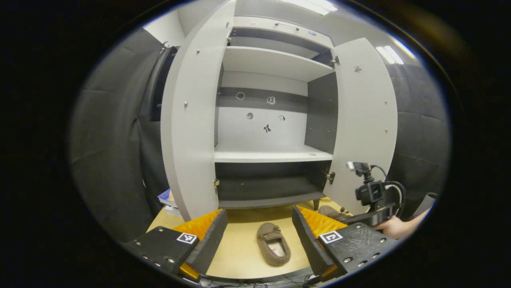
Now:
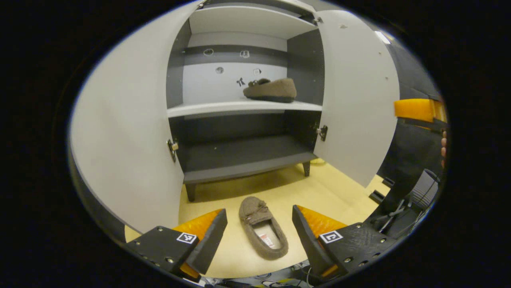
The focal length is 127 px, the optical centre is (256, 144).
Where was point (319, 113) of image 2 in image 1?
[330, 161]
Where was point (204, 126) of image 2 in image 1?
[235, 163]
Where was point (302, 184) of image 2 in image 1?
hidden
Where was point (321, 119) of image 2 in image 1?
[331, 166]
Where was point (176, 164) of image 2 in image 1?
[216, 195]
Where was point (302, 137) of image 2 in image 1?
[314, 179]
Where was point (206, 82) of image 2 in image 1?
[238, 126]
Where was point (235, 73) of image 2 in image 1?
[262, 119]
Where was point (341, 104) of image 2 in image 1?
[347, 153]
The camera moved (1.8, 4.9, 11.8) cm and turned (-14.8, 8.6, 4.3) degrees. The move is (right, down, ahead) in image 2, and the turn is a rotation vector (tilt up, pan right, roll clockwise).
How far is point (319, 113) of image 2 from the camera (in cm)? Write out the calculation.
Same point in image 1: (330, 161)
Lens distortion: too large to triangulate
Depth by eye ≈ 39.1 cm
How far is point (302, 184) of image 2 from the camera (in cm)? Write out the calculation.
Same point in image 1: hidden, so can't triangulate
Depth by eye ≈ 43.6 cm
